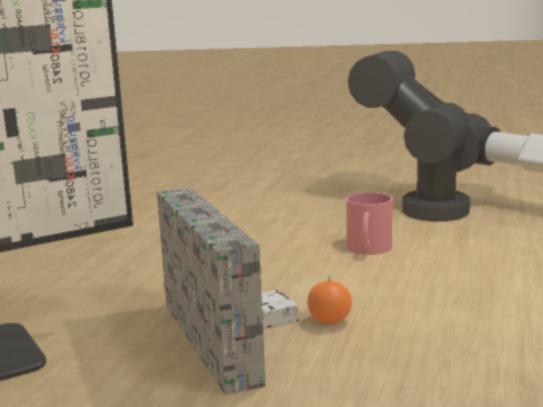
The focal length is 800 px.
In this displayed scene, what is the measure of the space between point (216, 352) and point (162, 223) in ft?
0.909

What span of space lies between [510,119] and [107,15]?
188.1 centimetres

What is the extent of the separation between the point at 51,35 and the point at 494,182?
47.24 inches

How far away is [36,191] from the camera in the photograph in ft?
3.541

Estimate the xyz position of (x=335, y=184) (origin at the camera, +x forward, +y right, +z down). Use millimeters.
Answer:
(1947, 155, -45)

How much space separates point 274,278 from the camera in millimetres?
1357

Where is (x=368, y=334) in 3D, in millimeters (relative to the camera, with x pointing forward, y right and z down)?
(1132, 138, 185)

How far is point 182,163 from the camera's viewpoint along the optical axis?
224.6cm

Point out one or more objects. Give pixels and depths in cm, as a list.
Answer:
- mug (368, 223): 143.7 cm
- box (214, 288): 95.6 cm

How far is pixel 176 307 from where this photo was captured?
1.175m

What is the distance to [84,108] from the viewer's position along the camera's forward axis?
3.578ft

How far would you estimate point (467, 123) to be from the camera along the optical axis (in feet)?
5.412

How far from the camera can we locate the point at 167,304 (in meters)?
1.239

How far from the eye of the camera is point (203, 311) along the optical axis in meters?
1.022
